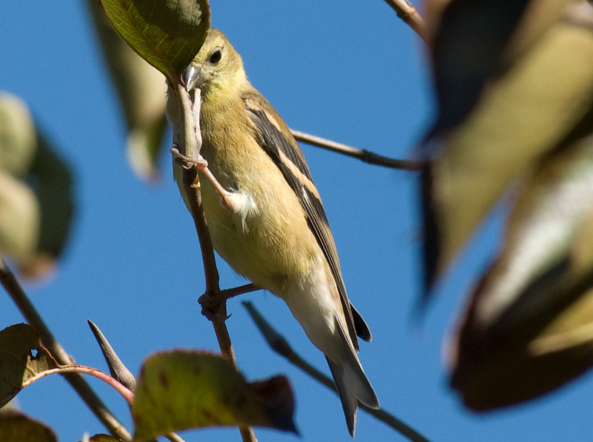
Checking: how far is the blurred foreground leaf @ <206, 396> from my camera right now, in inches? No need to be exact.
12

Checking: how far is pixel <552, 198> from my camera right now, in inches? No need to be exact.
10

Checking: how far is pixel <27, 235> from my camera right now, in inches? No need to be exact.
11

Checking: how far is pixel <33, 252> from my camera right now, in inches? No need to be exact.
11

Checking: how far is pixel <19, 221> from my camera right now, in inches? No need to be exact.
11

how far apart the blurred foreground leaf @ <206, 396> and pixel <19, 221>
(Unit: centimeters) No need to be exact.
7

